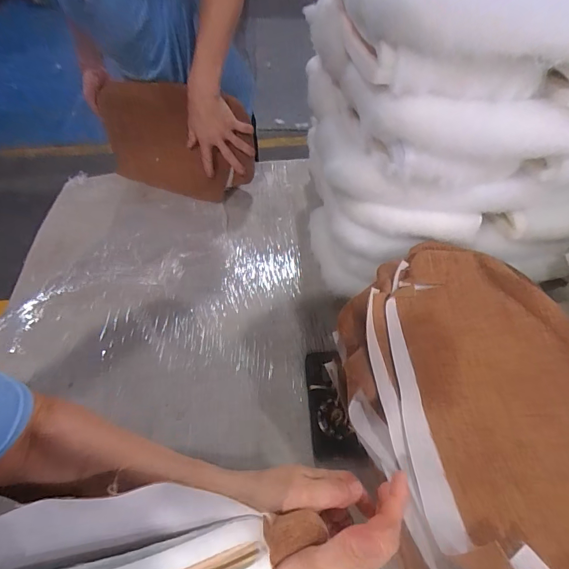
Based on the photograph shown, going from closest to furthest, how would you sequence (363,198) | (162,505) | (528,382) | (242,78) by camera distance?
(162,505) < (528,382) < (363,198) < (242,78)

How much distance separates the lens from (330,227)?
2.039 feet

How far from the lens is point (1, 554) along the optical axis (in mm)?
286

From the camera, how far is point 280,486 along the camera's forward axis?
332mm

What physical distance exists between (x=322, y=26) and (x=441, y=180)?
1.220 ft

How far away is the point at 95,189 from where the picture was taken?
88.9cm

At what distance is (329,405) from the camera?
544 mm

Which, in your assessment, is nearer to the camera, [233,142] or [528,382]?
[528,382]

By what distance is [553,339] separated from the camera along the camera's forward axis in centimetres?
47.6

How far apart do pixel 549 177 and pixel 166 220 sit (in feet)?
2.367

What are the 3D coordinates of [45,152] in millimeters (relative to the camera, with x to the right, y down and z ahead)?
(-1513, -835, 2217)

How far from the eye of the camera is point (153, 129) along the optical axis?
839mm

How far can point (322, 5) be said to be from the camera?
0.627m

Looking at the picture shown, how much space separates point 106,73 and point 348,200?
0.670m

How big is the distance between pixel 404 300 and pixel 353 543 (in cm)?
29.9

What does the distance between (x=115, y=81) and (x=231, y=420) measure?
2.618ft

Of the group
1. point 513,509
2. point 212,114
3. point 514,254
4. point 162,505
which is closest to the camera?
point 162,505

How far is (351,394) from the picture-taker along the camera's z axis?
1.417ft

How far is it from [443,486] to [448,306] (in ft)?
0.735

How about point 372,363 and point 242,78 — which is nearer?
point 372,363

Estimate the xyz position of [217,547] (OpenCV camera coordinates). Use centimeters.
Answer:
(-5.4, 21.1, 28.9)

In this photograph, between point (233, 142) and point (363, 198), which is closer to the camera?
point (363, 198)

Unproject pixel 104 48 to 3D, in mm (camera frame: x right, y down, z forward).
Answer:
(-372, -486, 721)
